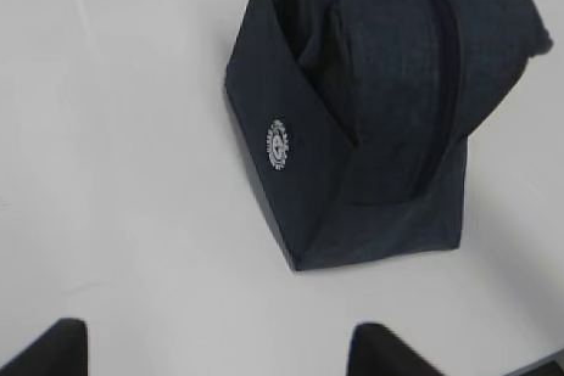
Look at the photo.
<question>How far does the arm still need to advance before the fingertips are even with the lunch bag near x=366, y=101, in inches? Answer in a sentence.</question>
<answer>The gripper's remaining advance to be level with the lunch bag near x=366, y=101 is 8.1 in.</answer>
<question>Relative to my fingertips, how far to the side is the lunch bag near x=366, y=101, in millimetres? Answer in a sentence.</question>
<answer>Compared with the fingertips, the lunch bag near x=366, y=101 sits off to the side by 79 mm to the right.</answer>
